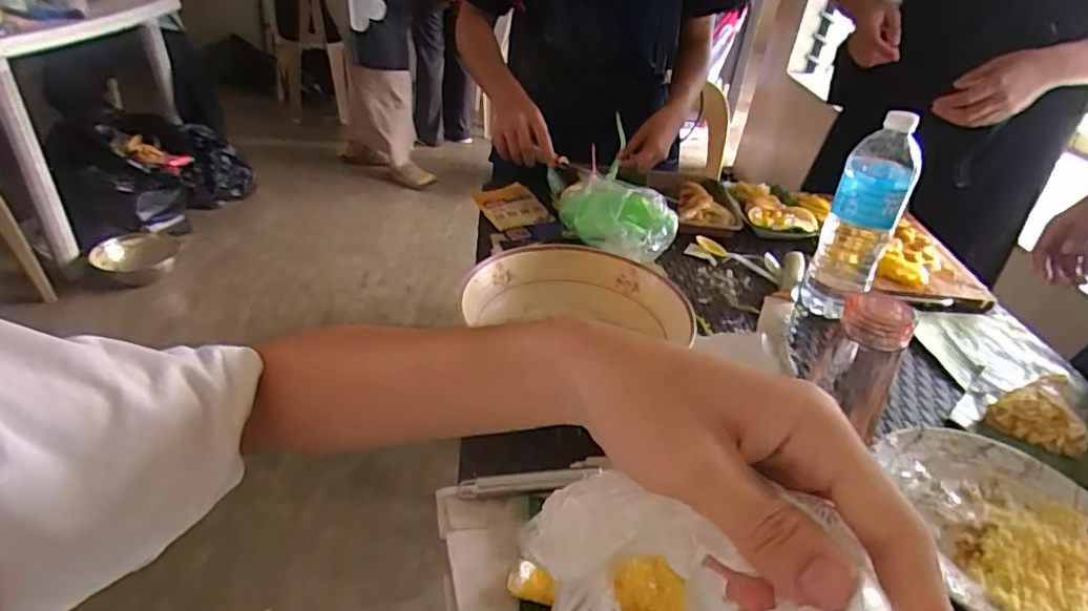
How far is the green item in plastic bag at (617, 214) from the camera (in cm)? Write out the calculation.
Edges: (559, 196), (676, 234)
Real span ~ 16.7 cm
Apparent span = sqrt((676 - 559)**2 + (234 - 196)**2) = 123 px
Focal length ~ 620 px
Depth = focal length * real span / apparent span = 620 * 16.7 / 123 = 84.2 cm
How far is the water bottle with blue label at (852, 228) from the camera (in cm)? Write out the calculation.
Edges: (906, 111), (819, 317)
Real span ~ 27.5 cm
Apparent span = sqrt((906 - 819)**2 + (317 - 111)**2) = 224 px
Depth = focal length * real span / apparent span = 620 * 27.5 / 224 = 76.1 cm
